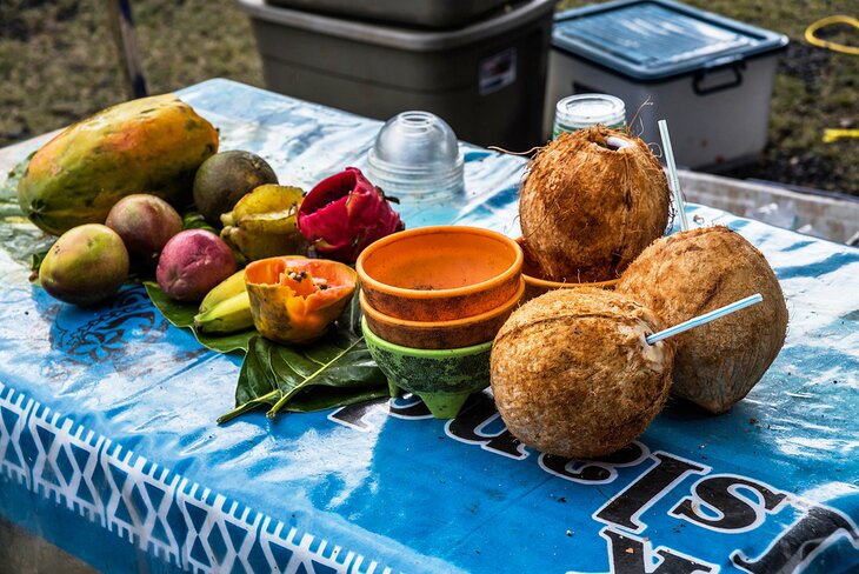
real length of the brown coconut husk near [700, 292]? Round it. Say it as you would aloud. fourteen centimetres
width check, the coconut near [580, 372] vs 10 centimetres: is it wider yes
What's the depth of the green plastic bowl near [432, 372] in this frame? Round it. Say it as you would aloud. one hundred twenty-four centimetres
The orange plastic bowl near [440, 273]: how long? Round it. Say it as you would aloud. fifteen centimetres
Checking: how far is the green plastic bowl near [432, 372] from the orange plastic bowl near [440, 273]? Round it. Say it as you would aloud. thirteen centimetres
